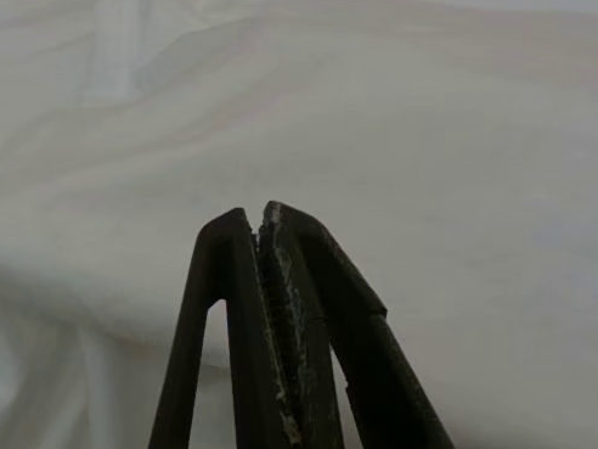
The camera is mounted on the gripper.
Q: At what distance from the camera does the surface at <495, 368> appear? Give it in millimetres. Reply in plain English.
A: 185 mm from the camera.
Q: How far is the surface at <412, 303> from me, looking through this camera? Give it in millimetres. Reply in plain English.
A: Roughly 186 mm from the viewpoint.
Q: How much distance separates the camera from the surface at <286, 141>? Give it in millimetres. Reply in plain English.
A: Roughly 194 mm from the viewpoint.
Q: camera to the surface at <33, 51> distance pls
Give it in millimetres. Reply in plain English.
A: That's 392 mm.
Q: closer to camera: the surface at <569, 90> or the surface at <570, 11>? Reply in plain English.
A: the surface at <569, 90>
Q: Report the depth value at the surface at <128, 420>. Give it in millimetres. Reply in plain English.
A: Estimated at 203 mm.
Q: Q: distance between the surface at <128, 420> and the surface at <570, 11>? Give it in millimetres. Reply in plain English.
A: ~214 mm
